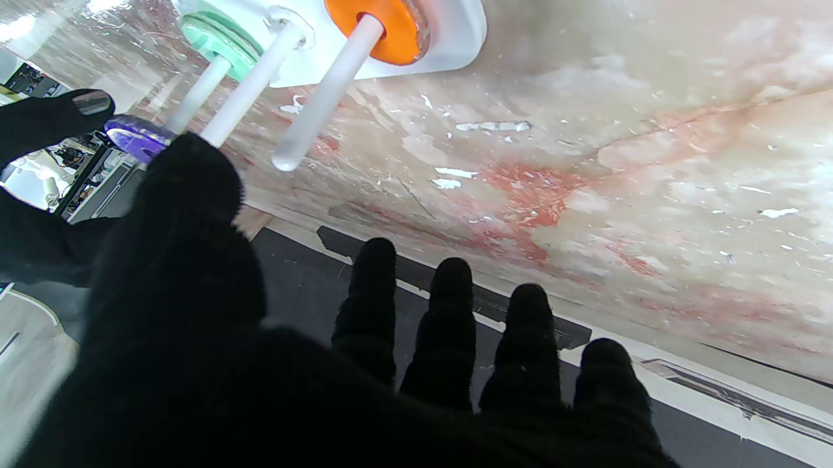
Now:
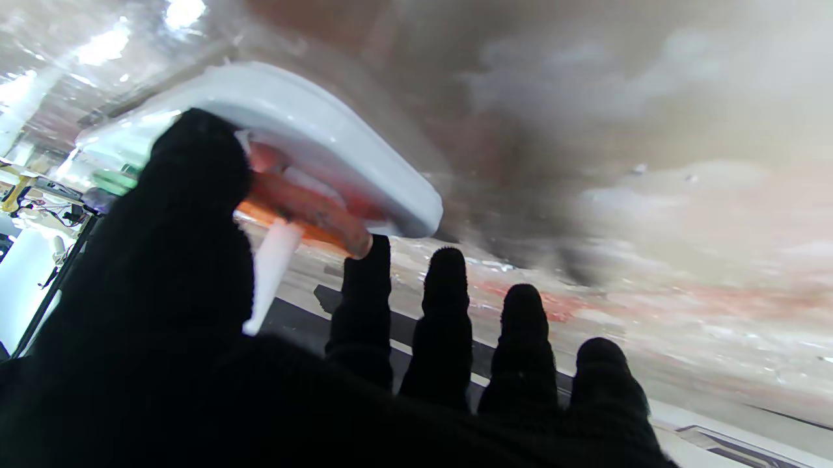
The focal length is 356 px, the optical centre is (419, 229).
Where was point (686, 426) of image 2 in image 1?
[651, 359]
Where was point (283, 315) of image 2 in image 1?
[285, 249]
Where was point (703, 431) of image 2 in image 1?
[665, 364]
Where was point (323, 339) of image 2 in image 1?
[324, 274]
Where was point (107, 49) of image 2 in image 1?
out of view
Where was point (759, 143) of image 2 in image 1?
out of view
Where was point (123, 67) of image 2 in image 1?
out of view
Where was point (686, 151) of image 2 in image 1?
out of view
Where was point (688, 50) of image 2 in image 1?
out of view
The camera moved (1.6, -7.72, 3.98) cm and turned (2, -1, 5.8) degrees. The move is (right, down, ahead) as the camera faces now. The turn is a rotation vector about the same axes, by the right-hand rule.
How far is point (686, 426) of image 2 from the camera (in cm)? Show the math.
Match in image 1: (651, 359)
Lens distortion: small
Without the rotation = (651, 359) rotated by (-2, 1, -5.8) degrees = (676, 350)
Shift in y = 350 - 426 = -76 px
Pixels from centre = 350 - 229 = 121 px
Depth = (focal length · move down - pixels from centre · move ahead) / shift = (356 · (-7.72) - 121 · 3.98) / (-76) = (-2748.32 - 481.58) / (-76) = -3229.9 / (-76) = 42.5 cm
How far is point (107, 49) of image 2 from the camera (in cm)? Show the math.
Match in image 1: out of view, so can't triangulate
Estimated depth ≈ 9.8 cm
